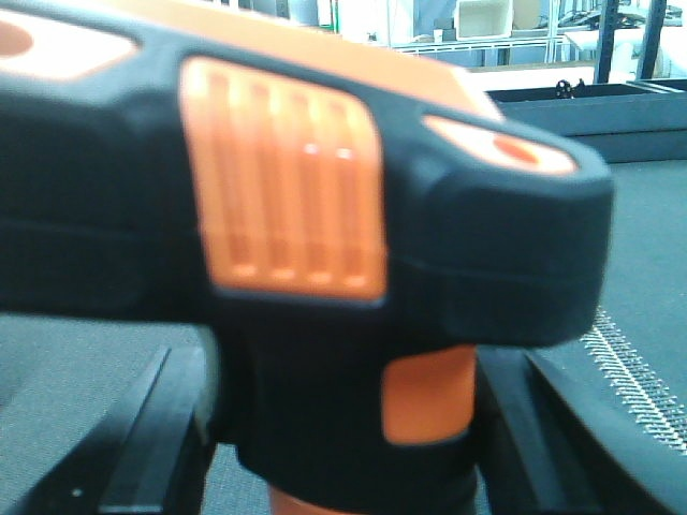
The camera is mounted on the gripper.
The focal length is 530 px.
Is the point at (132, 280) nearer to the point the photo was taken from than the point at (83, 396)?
yes
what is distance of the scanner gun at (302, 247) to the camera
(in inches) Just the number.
2.2
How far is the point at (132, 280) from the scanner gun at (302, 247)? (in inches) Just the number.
0.7
